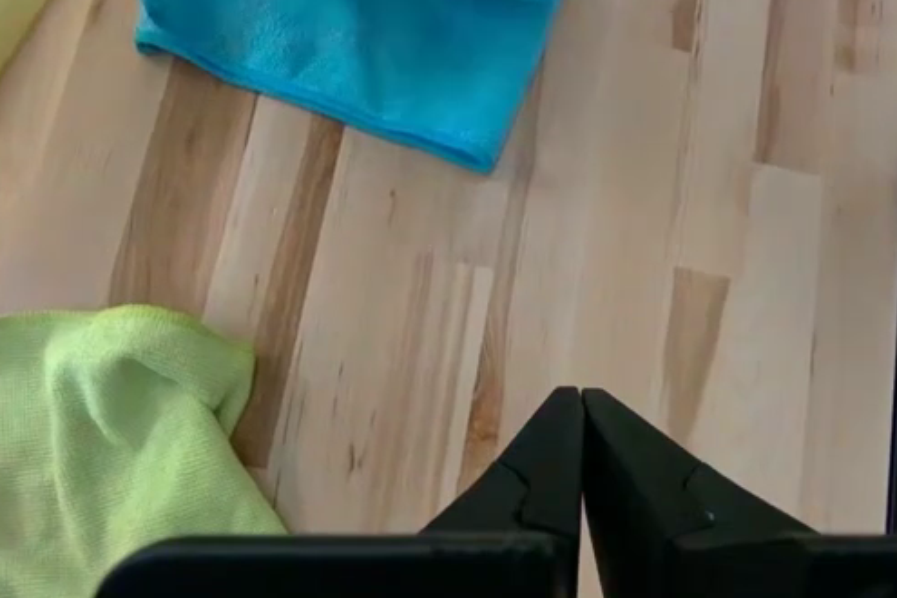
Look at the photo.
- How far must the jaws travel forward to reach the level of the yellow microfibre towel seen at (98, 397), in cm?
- 11.7 cm
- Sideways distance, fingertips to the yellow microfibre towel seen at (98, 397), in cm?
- left by 19.1 cm
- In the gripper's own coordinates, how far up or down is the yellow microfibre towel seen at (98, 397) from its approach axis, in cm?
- down by 5.9 cm
